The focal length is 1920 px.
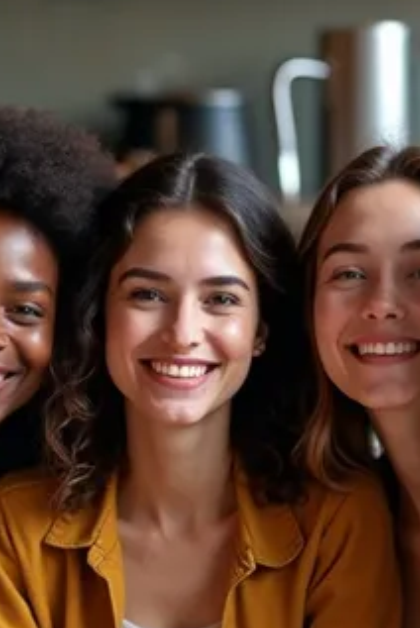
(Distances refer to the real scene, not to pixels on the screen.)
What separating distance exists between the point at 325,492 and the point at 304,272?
0.25 metres

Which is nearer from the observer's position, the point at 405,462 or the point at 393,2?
the point at 405,462

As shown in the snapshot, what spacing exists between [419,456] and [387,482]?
0.08m

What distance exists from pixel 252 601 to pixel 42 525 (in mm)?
225

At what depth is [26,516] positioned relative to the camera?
1937 mm

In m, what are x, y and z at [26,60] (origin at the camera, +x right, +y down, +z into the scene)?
(-0.41, -0.57, 4.29)

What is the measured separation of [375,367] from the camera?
1933 mm

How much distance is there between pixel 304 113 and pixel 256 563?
7.93ft

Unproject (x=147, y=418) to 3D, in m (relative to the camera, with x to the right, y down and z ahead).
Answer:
(-0.06, 0.11, 1.99)

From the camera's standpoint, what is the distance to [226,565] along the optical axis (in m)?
1.95

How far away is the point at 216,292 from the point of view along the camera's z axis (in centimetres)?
197

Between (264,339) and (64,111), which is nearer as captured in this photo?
(264,339)

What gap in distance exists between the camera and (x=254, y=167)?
410 cm

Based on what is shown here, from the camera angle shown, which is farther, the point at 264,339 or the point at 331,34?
the point at 331,34

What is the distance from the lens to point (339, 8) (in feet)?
13.8

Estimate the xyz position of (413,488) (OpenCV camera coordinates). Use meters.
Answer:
(0.21, 0.18, 2.02)

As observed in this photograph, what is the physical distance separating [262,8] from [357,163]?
226 cm

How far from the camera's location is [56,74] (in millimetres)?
4272

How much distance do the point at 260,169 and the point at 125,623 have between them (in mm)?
2345

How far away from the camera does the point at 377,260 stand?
6.42ft

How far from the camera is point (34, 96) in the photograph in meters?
4.29
